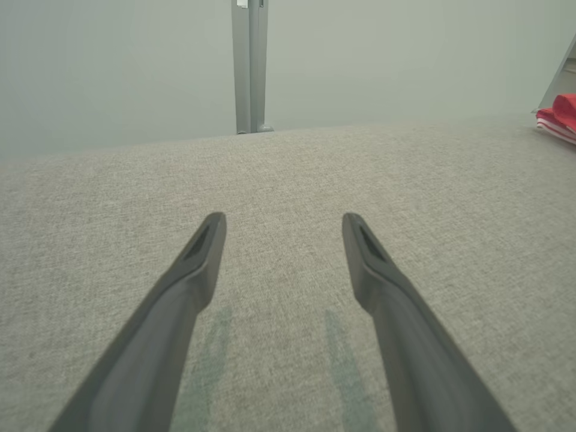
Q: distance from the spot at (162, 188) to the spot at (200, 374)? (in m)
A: about 0.135 metres
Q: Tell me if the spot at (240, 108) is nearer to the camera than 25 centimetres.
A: nope
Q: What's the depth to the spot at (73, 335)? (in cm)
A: about 11.6 centimetres
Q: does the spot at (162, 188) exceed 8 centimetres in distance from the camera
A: yep
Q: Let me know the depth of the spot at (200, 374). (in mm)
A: about 110 millimetres
